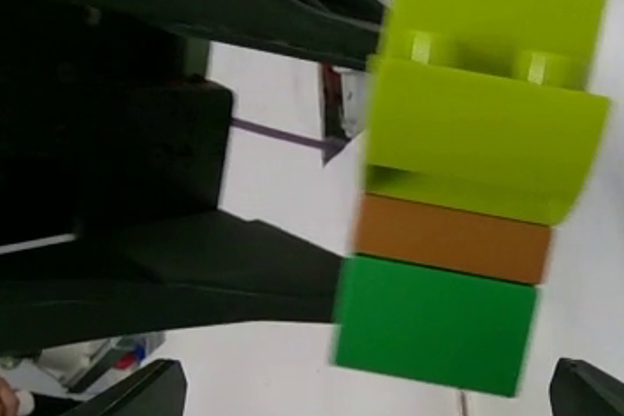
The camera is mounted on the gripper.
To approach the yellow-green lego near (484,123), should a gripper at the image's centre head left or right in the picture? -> right
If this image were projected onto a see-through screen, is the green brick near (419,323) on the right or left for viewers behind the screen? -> left
